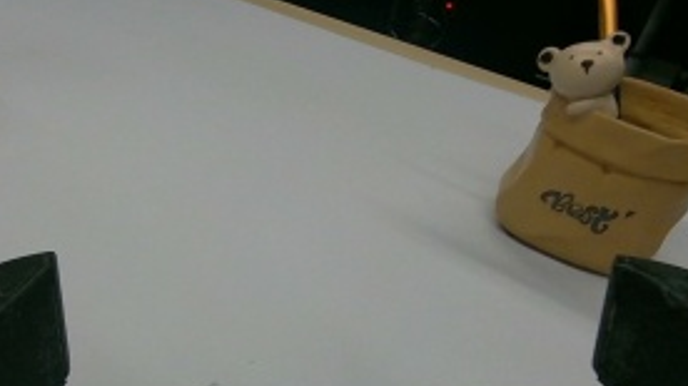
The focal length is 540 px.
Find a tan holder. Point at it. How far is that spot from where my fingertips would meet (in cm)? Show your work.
Where the fingertips would meet: at (323, 269), depth ≈ 11.2 cm
Tan holder: at (599, 183), depth ≈ 24.3 cm
Ahead = object depth − fingertip depth = 24.3 − 11.2 = 13.1 cm
Right of the fingertips ≈ 13.5 cm
Down from the fingertips ≈ -3.1 cm
Total distance = √(ahead² + right² + down²) = √(13.1² + 13.5² + (-3.1)²) = 19.1 cm
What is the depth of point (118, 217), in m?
0.273
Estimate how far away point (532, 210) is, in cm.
26.9
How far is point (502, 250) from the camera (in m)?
0.278
